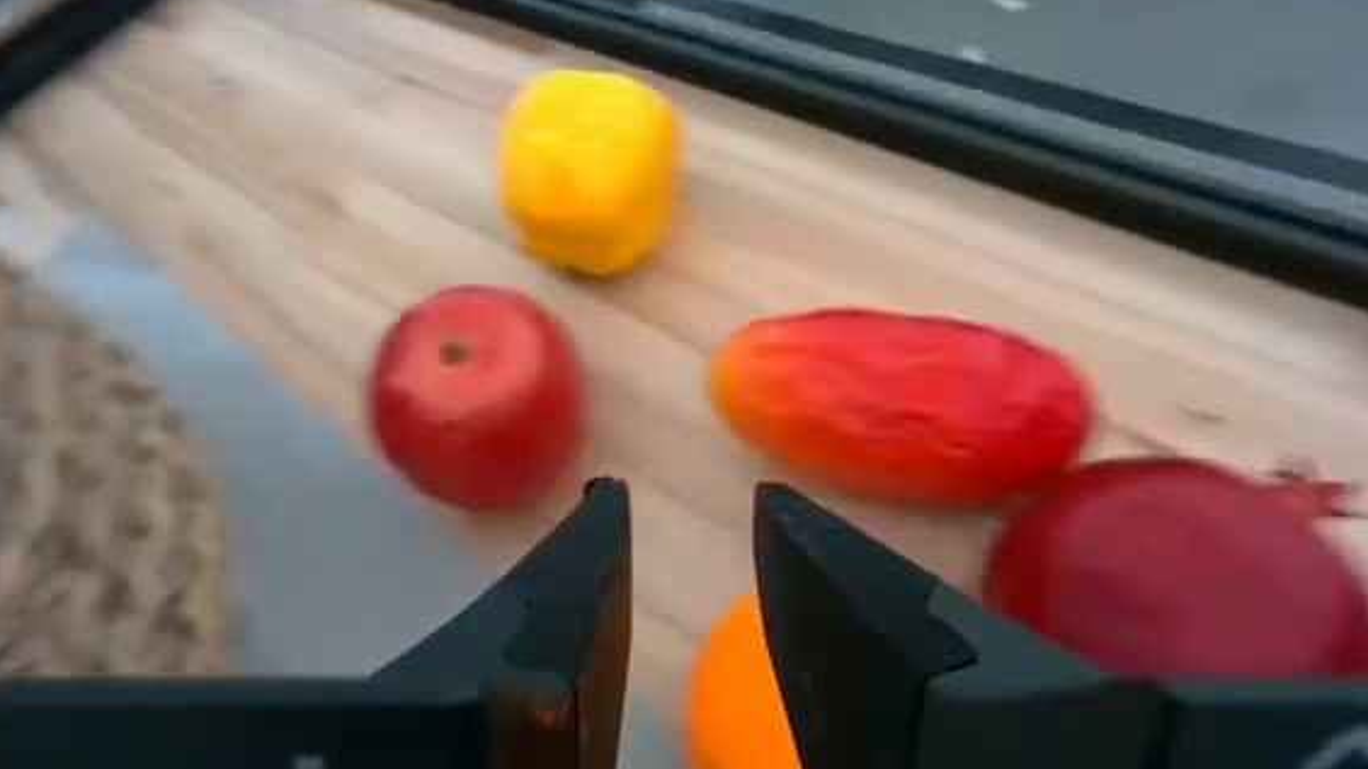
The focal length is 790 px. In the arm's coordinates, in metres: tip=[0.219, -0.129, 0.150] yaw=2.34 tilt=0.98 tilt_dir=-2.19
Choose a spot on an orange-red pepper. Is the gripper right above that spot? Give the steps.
Orange-red pepper: at (901, 403)
Spot straight below the gripper: (795, 731)
Offset right in the image ≈ 0.043 m
Offset up in the image ≈ 0.079 m
Image right, in the arm's axes = (cos(yaw), sin(yaw)) = (cos(2.34), sin(2.34)) = (-0.696, 0.718)
Image up, in the arm's axes = (-sin(yaw), cos(yaw)) = (-0.718, -0.696)
Move = offset right · image right + offset up · image up = 0.043 · (-0.696, 0.718) + 0.079 · (-0.718, -0.696) = (-0.087, -0.024) m
Target = tip + move = (0.219, -0.129) + (-0.087, -0.024) = (0.132, -0.153) m
Length of the move = √((-0.087)² + (-0.024)²) = 0.090 m
Lined up (within 0.02 m)? 0.090 ≥ 0.02, so no
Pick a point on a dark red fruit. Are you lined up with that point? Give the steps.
Dark red fruit: at (1177, 571)
Spot straight below the gripper: (795, 731)
Offset right in the image ≈ 0.097 m
Offset up in the image ≈ 0.021 m
Image right, in the arm's axes = (cos(yaw), sin(yaw)) = (cos(2.34), sin(2.34)) = (-0.696, 0.718)
Image up, in the arm's axes = (-sin(yaw), cos(yaw)) = (-0.718, -0.696)
Move = offset right · image right + offset up · image up = 0.097 · (-0.696, 0.718) + 0.021 · (-0.718, -0.696) = (-0.083, 0.055) m
Target = tip + move = (0.219, -0.129) + (-0.083, 0.055) = (0.136, -0.074) m
Length of the move = √((-0.083)² + 0.055²) = 0.100 m
Lined up (within 0.02 m)? 0.100 ≥ 0.02, so no
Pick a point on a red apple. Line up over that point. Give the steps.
Red apple: at (471, 391)
Spot straight below the gripper: (795, 731)
Offset right in the image ≈ -0.088 m
Offset up in the image ≈ 0.092 m
Image right, in the arm's axes = (cos(yaw), sin(yaw)) = (cos(2.34), sin(2.34)) = (-0.696, 0.718)
Image up, in the arm's axes = (-sin(yaw), cos(yaw)) = (-0.718, -0.696)
Move = offset right · image right + offset up · image up = -0.088 · (-0.696, 0.718) + 0.092 · (-0.718, -0.696) = (-0.005, -0.127) m
Target = tip + move = (0.219, -0.129) + (-0.005, -0.127) = (0.214, -0.256) m
Length of the move = √((-0.005)² + (-0.127)²) = 0.127 m
Lined up already (within 0.02 m)? 0.127 ≥ 0.02, so no
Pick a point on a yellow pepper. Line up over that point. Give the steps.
Yellow pepper: at (590, 166)
Spot straight below the gripper: (795, 731)
Offset right in the image ≈ -0.053 m
Offset up in the image ≈ 0.196 m
Image right, in the arm's axes = (cos(yaw), sin(yaw)) = (cos(2.34), sin(2.34)) = (-0.696, 0.718)
Image up, in the arm's axes = (-sin(yaw), cos(yaw)) = (-0.718, -0.696)
Move = offset right · image right + offset up · image up = -0.053 · (-0.696, 0.718) + 0.196 · (-0.718, -0.696) = (-0.104, -0.174) m
Target = tip + move = (0.219, -0.129) + (-0.104, -0.174) = (0.115, -0.303) m
Length of the move = √((-0.104)² + (-0.174)²) = 0.203 m
Lined up already (within 0.02 m)? 0.203 ≥ 0.02, so no
